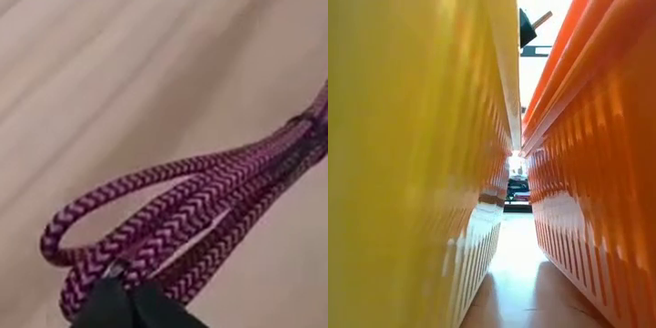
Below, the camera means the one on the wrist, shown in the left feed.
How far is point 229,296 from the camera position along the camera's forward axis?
30.2cm

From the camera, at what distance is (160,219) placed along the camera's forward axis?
5.49 inches

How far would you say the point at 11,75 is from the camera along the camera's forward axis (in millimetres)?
347

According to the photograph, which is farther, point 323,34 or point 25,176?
point 323,34

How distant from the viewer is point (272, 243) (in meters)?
0.32

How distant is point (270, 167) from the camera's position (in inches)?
6.09

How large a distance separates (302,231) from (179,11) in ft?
0.55

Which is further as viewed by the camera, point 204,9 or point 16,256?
point 204,9

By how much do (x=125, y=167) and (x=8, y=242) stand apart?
80 mm

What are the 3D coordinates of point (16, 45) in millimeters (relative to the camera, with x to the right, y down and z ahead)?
(-93, -75, 360)

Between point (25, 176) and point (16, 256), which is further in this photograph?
point (25, 176)

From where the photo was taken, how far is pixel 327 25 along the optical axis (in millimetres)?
416

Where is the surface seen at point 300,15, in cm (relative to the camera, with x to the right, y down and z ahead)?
(9.0, -10.0, 41.6)

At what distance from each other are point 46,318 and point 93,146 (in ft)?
0.34

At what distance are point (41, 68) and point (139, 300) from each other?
0.925 feet

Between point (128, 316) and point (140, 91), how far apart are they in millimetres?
281

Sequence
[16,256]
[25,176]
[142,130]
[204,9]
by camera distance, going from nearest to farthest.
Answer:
[16,256], [25,176], [142,130], [204,9]

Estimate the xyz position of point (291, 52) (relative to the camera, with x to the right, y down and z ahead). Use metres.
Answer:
(0.081, -0.072, 0.398)

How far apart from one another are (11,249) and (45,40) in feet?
0.47

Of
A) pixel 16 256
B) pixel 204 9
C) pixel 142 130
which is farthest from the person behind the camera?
pixel 204 9

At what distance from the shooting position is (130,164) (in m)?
0.33

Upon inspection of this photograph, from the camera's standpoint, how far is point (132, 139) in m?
0.34

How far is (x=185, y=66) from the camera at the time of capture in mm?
376
